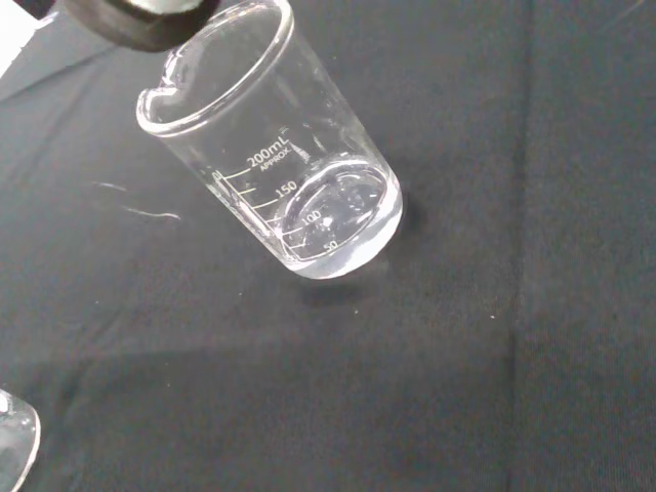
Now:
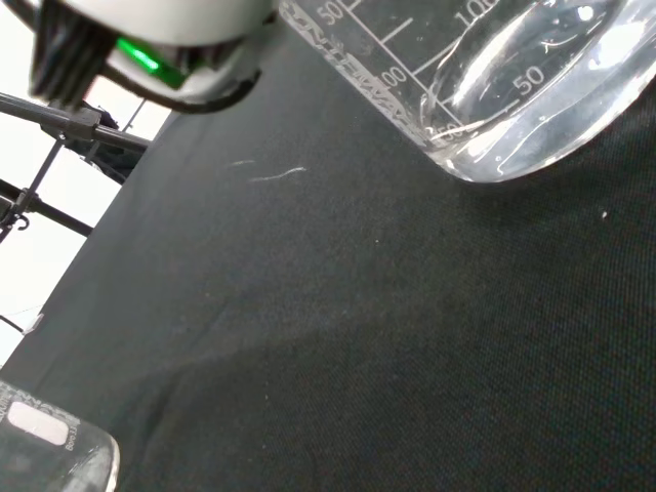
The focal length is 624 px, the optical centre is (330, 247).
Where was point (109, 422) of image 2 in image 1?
[16, 394]
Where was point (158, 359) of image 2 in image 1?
[57, 348]
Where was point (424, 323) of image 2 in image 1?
[271, 351]
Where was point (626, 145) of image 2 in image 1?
[370, 277]
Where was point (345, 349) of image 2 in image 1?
[223, 360]
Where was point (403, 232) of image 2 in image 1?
[257, 292]
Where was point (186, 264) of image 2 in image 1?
[66, 270]
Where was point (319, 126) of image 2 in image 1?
[187, 182]
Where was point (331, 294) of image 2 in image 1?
[210, 323]
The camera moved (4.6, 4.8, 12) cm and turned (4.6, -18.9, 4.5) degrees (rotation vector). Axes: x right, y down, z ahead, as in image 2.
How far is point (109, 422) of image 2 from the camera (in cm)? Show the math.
Same point in image 1: (16, 394)
Lens distortion: small
With the camera's turn undone = (16, 394) rotated by (-4.6, 18.9, -4.5) degrees = (253, 446)
Parallax in x = 253 - 109 = 144 px
Pixels from centre = 253 - 330 = -77 px
Depth = (focal length · move right - pixels from centre · move ahead) / parallax = (624 · 4.6 - (-77) · 12) / 144 = (2870.4 - (-924)) / 144 = 3794.4 / 144 = 26.4 cm
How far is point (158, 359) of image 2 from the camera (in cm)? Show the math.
Same point in image 1: (57, 348)
Lens distortion: small
With the camera's turn undone = (57, 348) rotated by (-4.6, 18.9, -4.5) degrees = (286, 402)
Parallax in x = 286 - 158 = 128 px
Pixels from centre = 286 - 330 = -44 px
Depth = (focal length · move right - pixels from centre · move ahead) / parallax = (624 · 4.6 - (-44) · 12) / 128 = (2870.4 - (-528)) / 128 = 3398.4 / 128 = 26.6 cm
